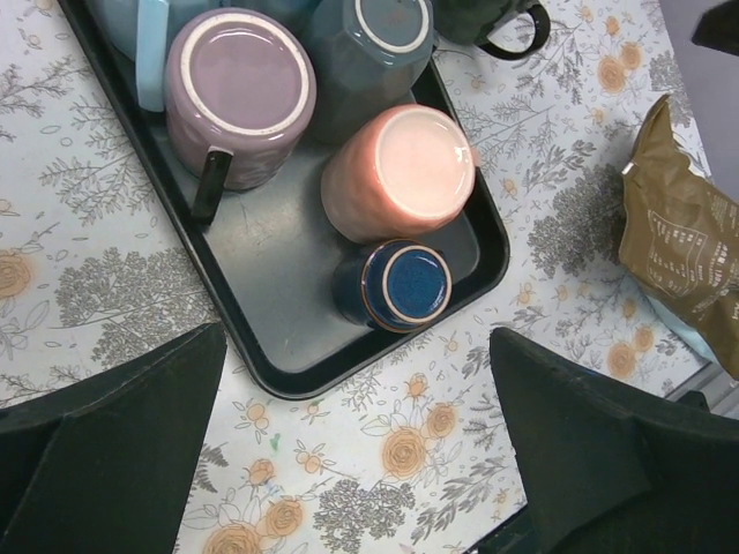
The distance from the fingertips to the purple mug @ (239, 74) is 7.1 inches.
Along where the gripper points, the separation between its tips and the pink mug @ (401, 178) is 5.8 inches.
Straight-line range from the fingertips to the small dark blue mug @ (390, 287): 5.5 inches.
